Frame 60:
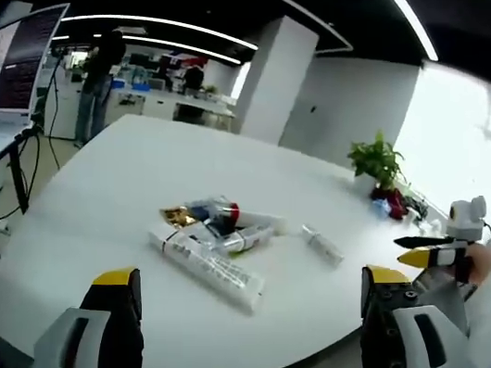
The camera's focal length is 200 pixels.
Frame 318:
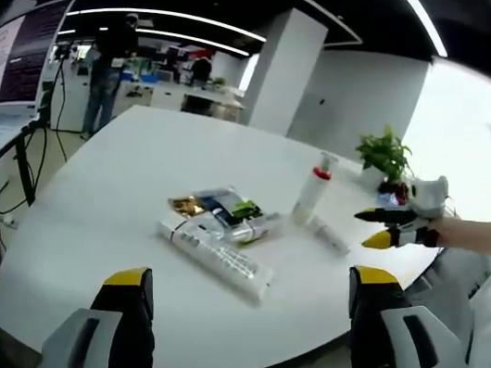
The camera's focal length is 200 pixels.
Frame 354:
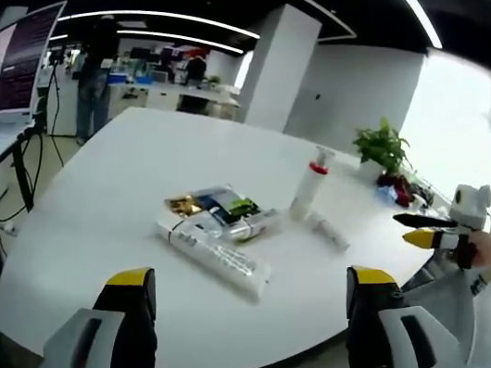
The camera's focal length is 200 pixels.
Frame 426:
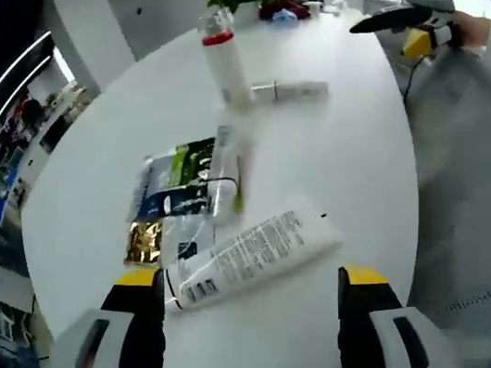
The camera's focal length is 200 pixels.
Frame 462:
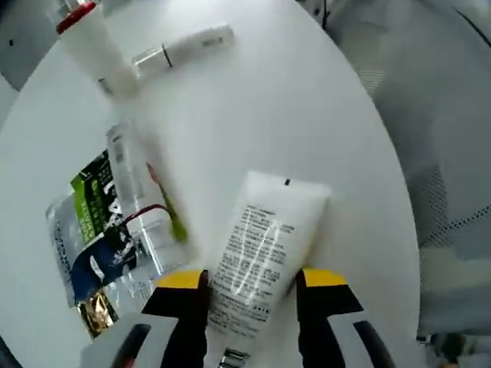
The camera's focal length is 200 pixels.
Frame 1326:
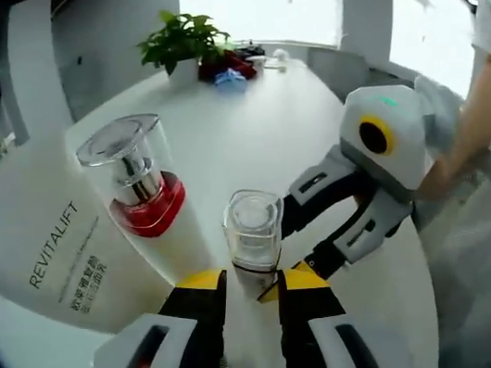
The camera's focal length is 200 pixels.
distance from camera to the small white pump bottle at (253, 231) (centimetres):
9.8
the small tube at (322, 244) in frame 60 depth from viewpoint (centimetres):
38.4
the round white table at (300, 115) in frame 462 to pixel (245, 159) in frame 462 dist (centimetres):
6.5
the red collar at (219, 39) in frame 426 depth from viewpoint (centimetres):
20.4
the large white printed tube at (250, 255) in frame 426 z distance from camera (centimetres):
15.2
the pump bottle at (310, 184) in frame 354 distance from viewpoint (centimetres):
39.6
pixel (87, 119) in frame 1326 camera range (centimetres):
65.8
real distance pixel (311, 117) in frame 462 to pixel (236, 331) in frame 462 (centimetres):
17.4
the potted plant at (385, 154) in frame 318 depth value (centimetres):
85.3
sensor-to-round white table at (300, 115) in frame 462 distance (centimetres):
16.1
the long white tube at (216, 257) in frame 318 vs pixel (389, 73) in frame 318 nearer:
long white tube at (216, 257) in frame 318
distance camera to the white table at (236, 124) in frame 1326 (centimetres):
42.8
